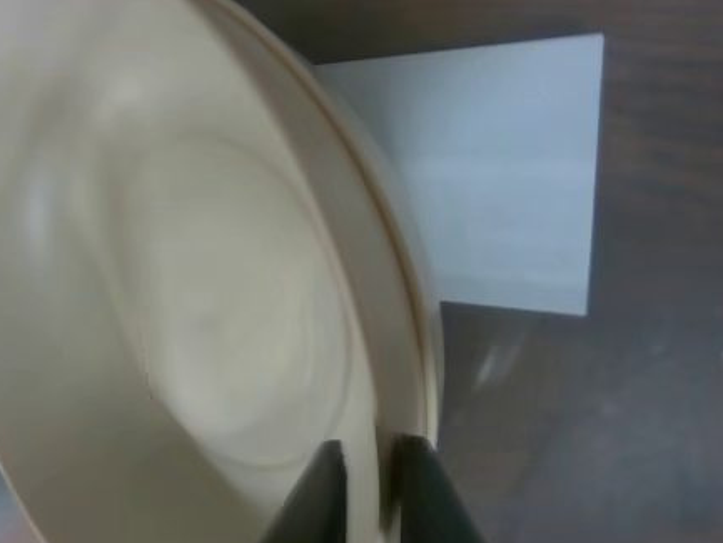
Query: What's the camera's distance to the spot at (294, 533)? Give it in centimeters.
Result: 6.5 cm
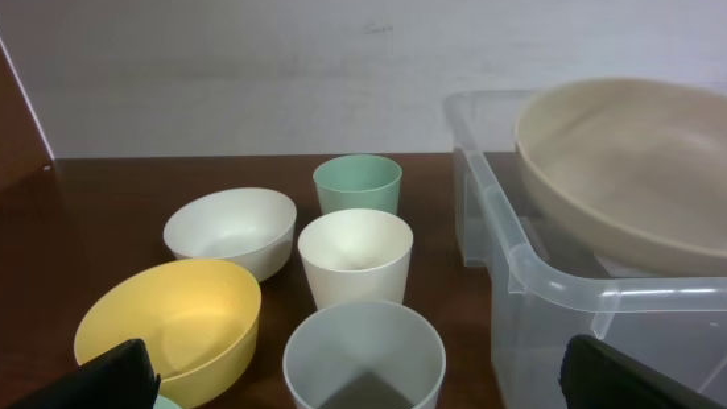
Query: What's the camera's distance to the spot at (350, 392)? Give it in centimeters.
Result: 25.9 cm
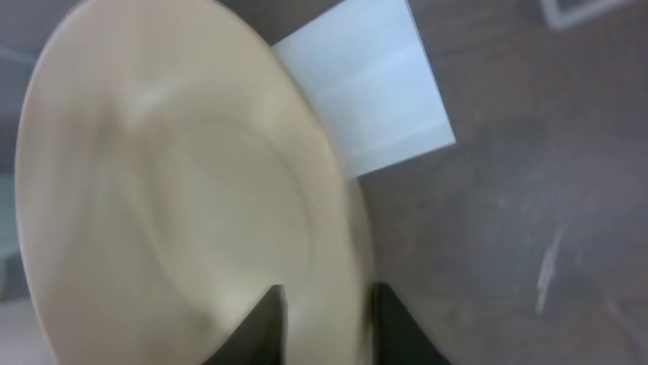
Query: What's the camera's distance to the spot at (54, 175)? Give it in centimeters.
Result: 18.8 cm
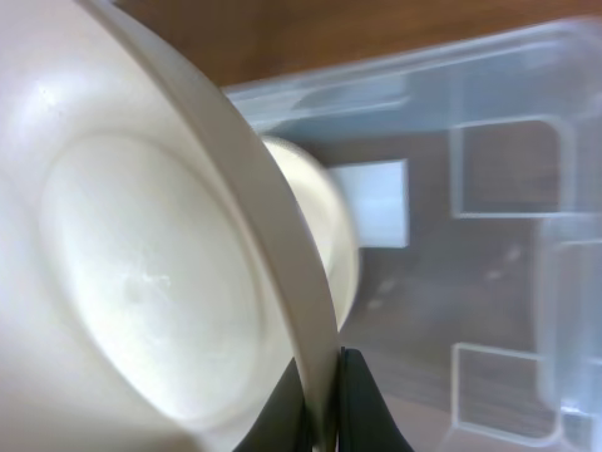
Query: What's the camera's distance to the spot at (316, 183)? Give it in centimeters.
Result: 34.5 cm
